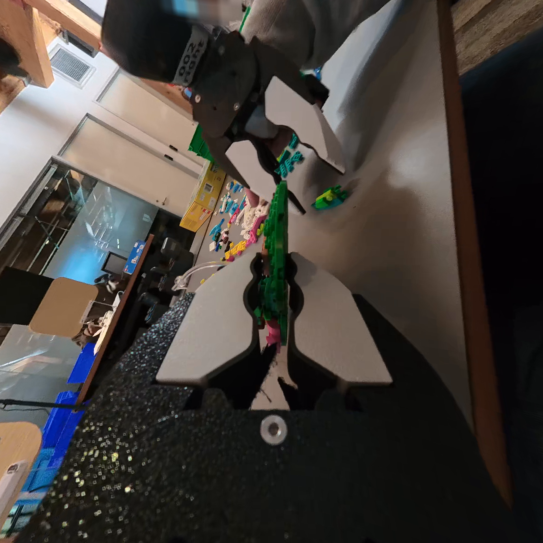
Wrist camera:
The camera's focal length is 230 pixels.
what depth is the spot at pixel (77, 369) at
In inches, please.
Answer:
63.9 in.
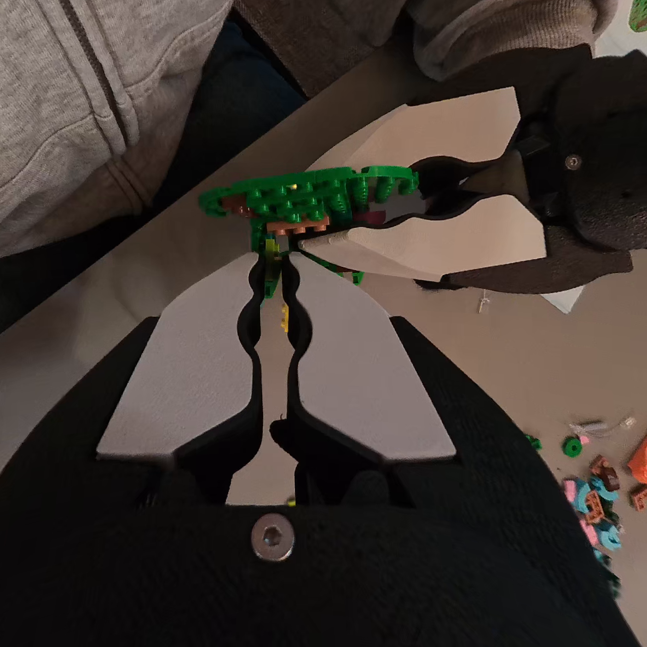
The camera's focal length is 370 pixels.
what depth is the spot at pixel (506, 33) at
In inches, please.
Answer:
7.5 in.
